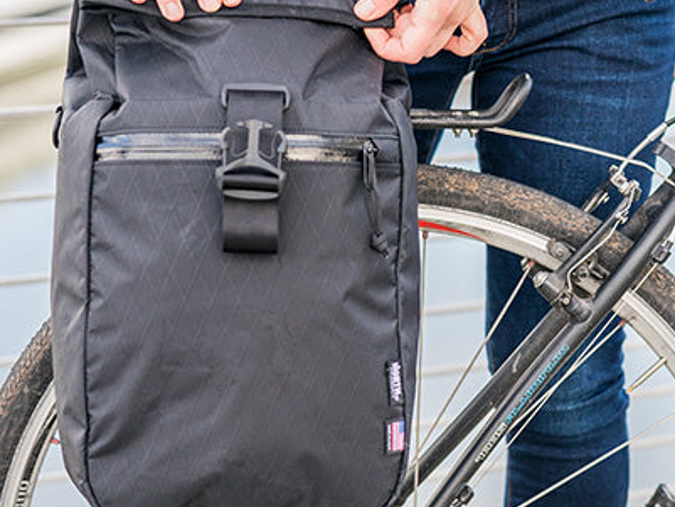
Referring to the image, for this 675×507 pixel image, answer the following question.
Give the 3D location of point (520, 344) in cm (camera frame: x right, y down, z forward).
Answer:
(16, 8, 121)

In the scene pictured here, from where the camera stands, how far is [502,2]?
120cm

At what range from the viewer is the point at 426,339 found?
2985 mm

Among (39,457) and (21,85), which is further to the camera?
(21,85)

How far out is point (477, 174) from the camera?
47.3 inches

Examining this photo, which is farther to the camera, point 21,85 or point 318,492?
point 21,85

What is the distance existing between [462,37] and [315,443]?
346 millimetres

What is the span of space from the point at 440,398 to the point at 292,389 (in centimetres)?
208

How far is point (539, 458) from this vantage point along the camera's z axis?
134cm

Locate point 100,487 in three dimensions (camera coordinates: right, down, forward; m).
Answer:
(-0.17, 0.17, 1.05)

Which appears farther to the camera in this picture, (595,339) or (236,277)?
(595,339)

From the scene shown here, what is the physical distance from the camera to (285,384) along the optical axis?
1030 mm

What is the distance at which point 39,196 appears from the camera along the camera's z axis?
1656 mm

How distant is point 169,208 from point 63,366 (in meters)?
0.15

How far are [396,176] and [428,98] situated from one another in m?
0.24

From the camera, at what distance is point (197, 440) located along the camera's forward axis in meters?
1.03

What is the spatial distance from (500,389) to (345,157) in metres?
0.29

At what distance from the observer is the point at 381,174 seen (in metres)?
1.03

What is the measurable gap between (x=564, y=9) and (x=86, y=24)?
0.40 m

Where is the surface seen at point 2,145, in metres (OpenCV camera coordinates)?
(-1.78, -0.58, 7.87)

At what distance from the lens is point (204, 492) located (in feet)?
3.43

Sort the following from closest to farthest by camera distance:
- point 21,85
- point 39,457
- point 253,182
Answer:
point 253,182, point 39,457, point 21,85

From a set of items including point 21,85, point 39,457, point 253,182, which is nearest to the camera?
point 253,182
